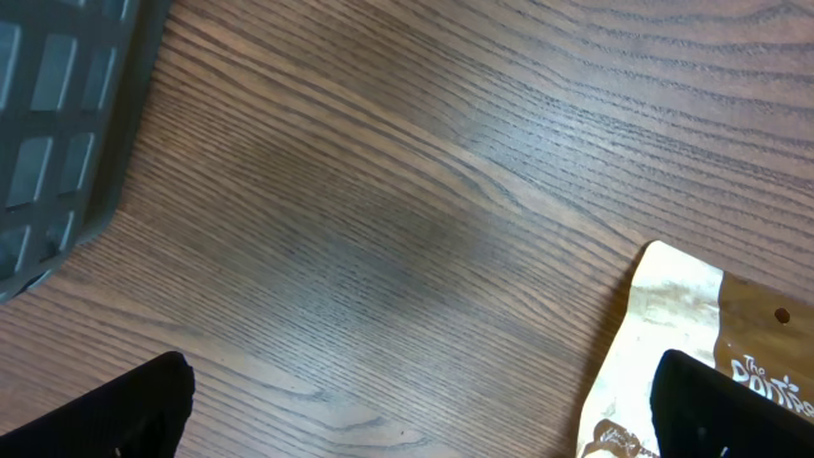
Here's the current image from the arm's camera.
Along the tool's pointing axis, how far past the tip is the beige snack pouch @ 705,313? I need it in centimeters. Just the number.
11.0

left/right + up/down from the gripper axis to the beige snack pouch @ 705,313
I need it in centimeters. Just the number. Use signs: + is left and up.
[-16.2, -6.7]

